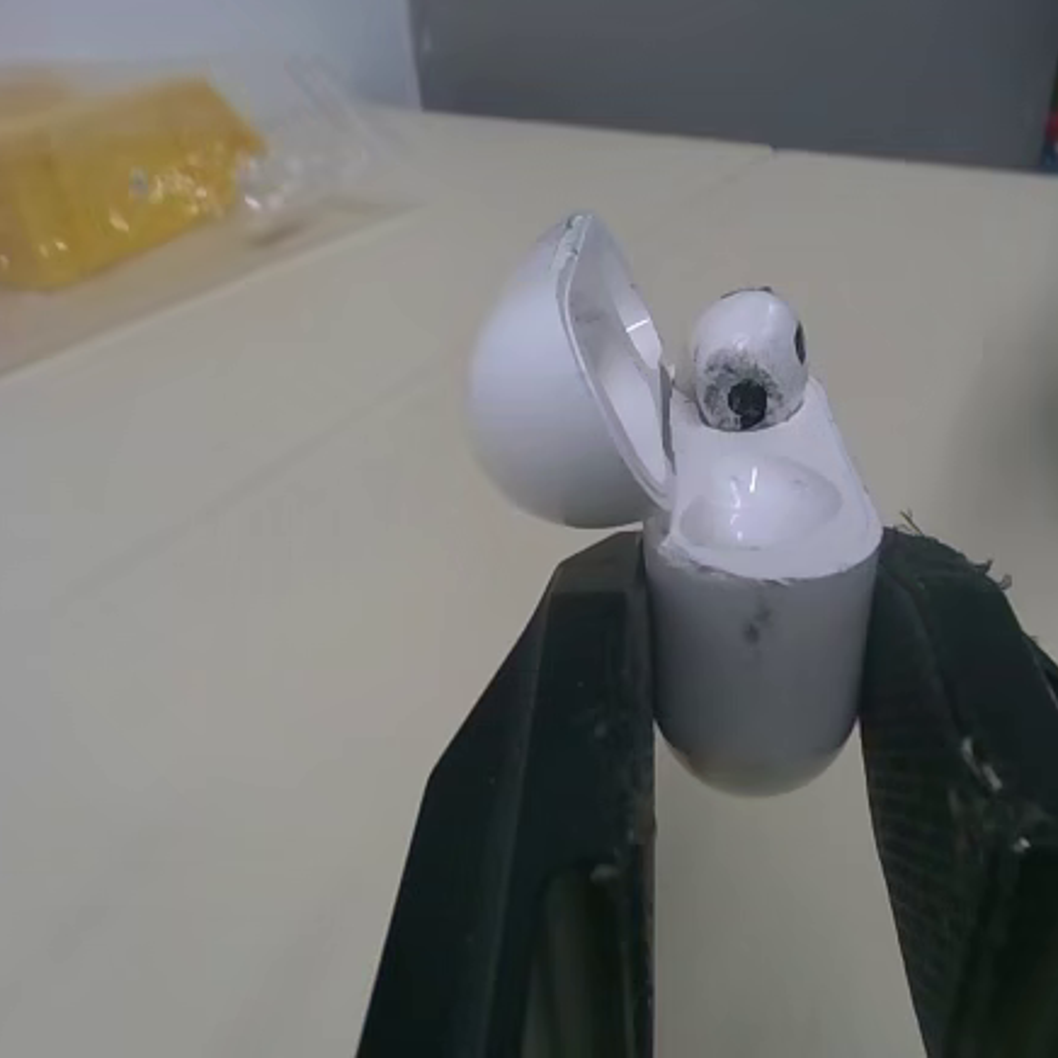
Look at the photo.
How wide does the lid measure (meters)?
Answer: 0.017
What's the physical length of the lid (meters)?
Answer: 0.028
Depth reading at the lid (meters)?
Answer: 0.077
